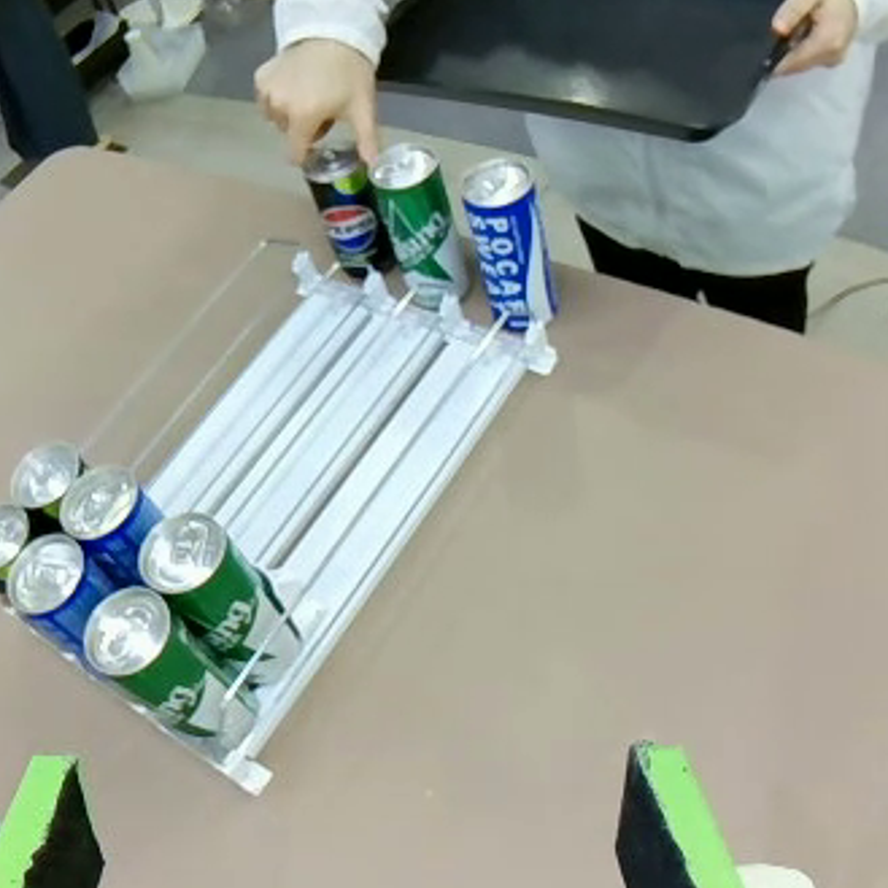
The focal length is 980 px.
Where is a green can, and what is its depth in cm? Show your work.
Location: (190, 560)
Edge pixels: (193, 624), (253, 566)
Span in the image = √((253 - 193)² + (624 - 566)²) = 83 px
True span ≈ 4.8 cm
Depth = focal length × true span / span in the image = 980 × 4.8 / 83 = 56.7 cm
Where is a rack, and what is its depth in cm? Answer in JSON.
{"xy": [309, 417], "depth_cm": 74.2}
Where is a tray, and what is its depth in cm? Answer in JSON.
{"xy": [622, 31], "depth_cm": 64.8}
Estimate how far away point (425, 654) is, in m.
0.610
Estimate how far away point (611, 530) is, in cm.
62.3
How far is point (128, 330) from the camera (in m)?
0.869
